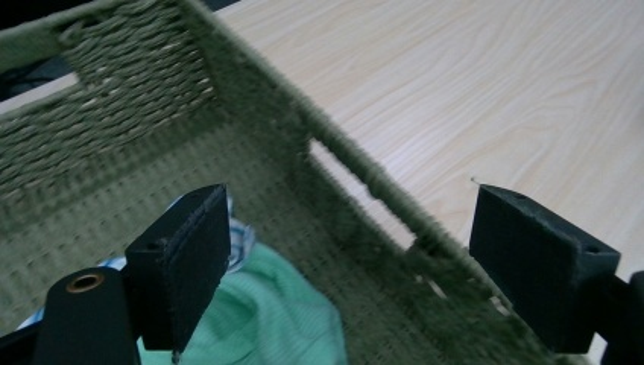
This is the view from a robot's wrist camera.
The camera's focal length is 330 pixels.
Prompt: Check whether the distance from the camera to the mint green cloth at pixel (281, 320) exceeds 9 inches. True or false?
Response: False

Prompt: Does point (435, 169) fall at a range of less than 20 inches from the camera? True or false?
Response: True

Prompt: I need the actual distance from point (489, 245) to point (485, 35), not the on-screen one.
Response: Going straight from point (489, 245) to point (485, 35) covers 15 inches.

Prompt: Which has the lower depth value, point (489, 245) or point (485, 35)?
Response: In the depth comparison of point (489, 245) and point (485, 35), the closer one is point (489, 245).

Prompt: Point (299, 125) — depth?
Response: Looking through the camera, point (299, 125) is about 7 inches away.

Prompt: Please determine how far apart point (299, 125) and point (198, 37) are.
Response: Point (198, 37) lies at a distance from point (299, 125) of about 5 inches.

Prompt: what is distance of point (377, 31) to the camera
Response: Point (377, 31) has a depth from the camera of 15 inches.

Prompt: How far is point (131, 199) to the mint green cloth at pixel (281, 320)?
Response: The Euclidean distance from point (131, 199) to the mint green cloth at pixel (281, 320) measures 7 inches.

